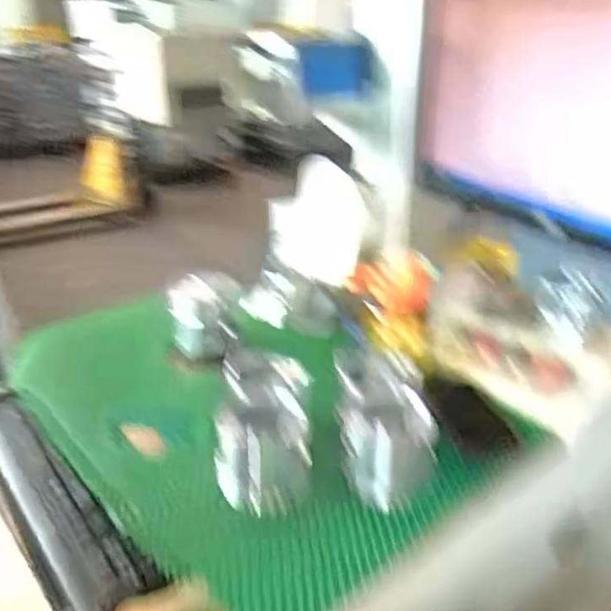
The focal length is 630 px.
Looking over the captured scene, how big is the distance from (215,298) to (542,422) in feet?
1.485

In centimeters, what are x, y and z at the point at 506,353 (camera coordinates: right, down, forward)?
(26.8, 6.3, 81.9)

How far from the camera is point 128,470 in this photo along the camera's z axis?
72.2cm

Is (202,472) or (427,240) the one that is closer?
(202,472)

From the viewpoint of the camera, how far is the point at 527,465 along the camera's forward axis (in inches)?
27.75

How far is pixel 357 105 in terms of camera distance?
0.893 m

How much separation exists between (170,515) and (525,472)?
0.395m

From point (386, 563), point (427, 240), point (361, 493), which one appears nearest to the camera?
point (386, 563)

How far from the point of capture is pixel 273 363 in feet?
2.457

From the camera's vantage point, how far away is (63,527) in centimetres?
70.9

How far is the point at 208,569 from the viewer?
2.008 feet

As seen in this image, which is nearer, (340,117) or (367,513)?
(367,513)

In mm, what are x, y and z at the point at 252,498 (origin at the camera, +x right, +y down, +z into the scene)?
(-50, 189, 619)

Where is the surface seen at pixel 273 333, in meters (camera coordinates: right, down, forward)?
(-0.047, 0.044, 0.976)

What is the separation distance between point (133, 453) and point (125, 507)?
6.0 cm

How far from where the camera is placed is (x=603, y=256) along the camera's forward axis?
26.72 inches

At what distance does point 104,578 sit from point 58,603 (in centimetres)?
4.5

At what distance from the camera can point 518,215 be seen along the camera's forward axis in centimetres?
75.0

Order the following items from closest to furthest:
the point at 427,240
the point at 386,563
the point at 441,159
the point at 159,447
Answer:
the point at 386,563, the point at 159,447, the point at 441,159, the point at 427,240

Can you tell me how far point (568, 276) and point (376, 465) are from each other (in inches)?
16.03

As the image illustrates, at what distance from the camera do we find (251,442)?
59.8cm

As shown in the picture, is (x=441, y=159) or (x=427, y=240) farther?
(x=427, y=240)

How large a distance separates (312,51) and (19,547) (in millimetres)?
728
